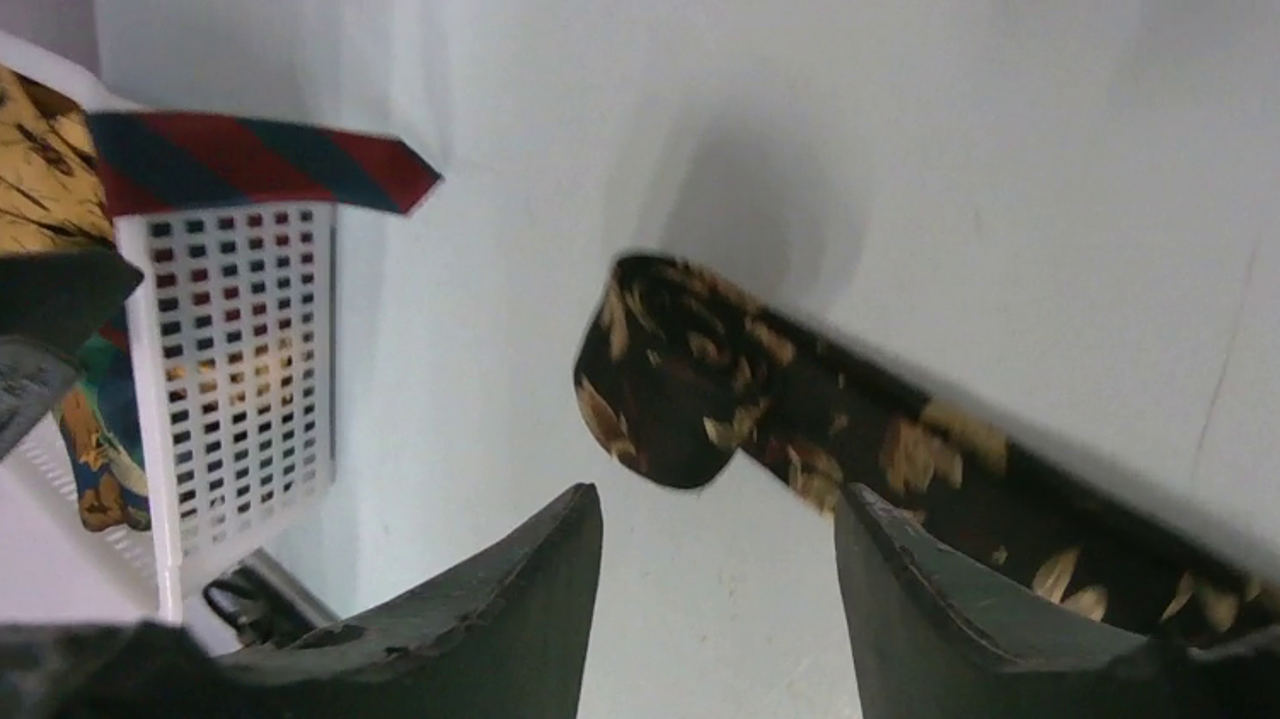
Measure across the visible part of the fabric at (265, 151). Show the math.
Actual span ~ 3.2 cm
Edges: (265, 120), (265, 201)
Span in the image = 201 - 120 = 81 px
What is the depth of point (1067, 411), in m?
0.205
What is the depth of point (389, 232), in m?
0.355
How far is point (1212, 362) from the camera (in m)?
0.183
